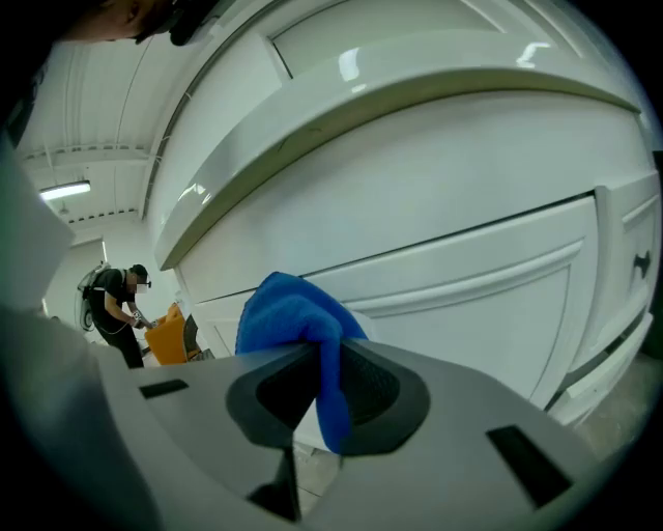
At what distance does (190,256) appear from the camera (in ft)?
0.65

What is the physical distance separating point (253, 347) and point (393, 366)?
0.08 meters

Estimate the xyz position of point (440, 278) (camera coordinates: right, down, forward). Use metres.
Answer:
(0.073, 0.011, 0.093)

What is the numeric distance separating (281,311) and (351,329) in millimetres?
51

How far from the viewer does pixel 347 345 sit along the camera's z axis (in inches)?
3.59

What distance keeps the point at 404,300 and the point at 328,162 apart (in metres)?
0.11

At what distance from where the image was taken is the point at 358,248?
0.349 ft

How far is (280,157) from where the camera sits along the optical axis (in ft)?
0.34

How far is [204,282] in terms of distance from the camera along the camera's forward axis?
198mm

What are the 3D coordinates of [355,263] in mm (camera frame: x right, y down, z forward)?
(17, 1, 110)

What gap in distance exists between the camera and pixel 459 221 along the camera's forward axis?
0.08 metres

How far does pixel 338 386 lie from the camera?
95mm

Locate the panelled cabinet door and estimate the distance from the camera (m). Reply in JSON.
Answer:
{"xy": [467, 279], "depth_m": 0.086}

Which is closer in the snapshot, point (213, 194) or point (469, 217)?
point (469, 217)

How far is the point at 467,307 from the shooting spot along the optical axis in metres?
0.09

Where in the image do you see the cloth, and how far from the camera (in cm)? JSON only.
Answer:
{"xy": [294, 322], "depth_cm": 9.7}

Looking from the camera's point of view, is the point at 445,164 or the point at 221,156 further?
the point at 221,156

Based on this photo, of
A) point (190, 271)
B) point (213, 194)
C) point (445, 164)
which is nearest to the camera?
point (445, 164)

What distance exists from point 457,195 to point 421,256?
0.04 meters

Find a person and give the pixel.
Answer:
[113, 306]
